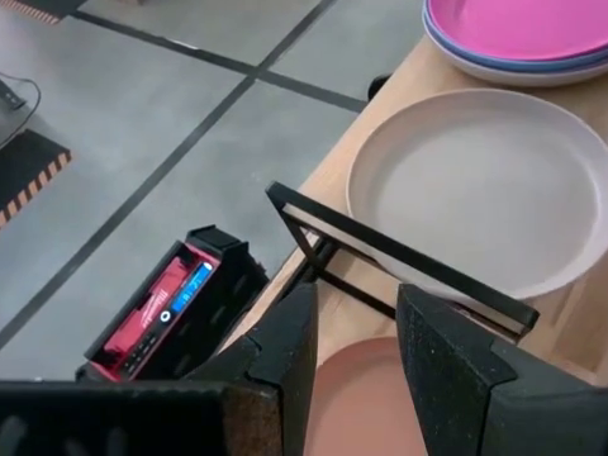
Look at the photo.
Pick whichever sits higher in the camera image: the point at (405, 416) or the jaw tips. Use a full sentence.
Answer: The jaw tips are higher in the camera image.
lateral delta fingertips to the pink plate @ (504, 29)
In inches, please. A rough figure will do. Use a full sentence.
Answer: Centering the tool tip on the pink plate calls for a sideways translation of 6 inches to the right.
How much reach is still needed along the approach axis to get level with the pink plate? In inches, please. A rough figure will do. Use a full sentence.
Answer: Depth-wise, along the approach, the pink plate lies in front of the fingers by 12 inches.
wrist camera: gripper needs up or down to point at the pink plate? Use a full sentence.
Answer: From the wrist cam's viewpoint, getting the tool on the pink plate means going up.
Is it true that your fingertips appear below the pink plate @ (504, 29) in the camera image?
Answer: Yes.
